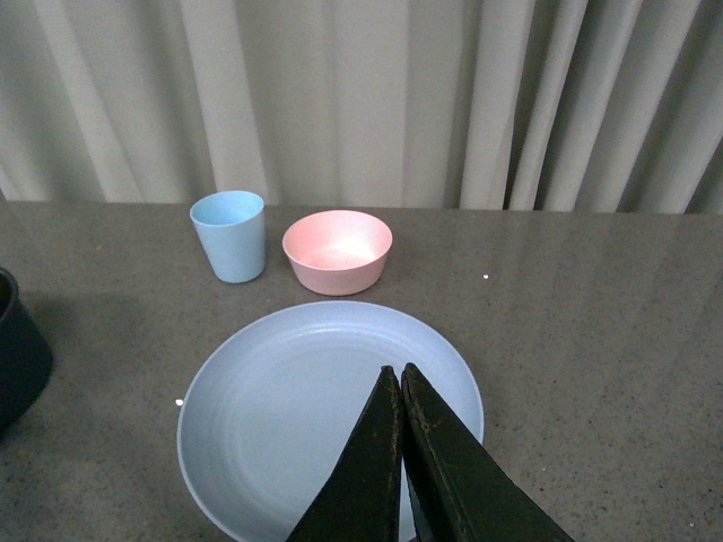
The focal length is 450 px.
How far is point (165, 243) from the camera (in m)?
0.578
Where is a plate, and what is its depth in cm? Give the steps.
Location: (272, 407)
Opposite edges: (183, 474), (447, 341)
Apparent span = √((447 - 183)² + (474 - 341)²) = 296 px
Actual span ≈ 22.3 cm
Depth = focal length × actual span / apparent span = 450 × 22.3 / 296 = 33.9 cm
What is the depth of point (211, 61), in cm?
52.5
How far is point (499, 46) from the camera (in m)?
0.500
